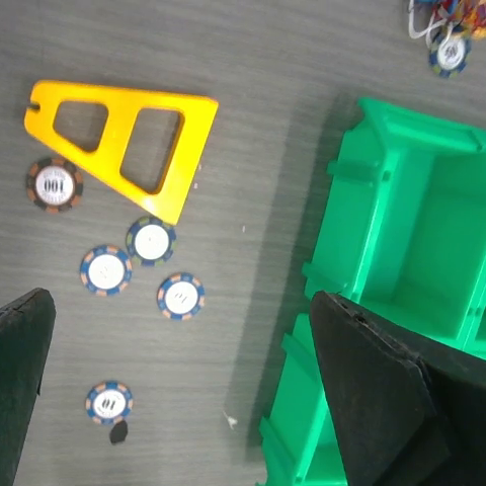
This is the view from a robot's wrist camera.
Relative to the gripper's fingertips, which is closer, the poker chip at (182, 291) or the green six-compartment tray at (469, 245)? The poker chip.
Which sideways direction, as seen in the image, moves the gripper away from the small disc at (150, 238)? Right.
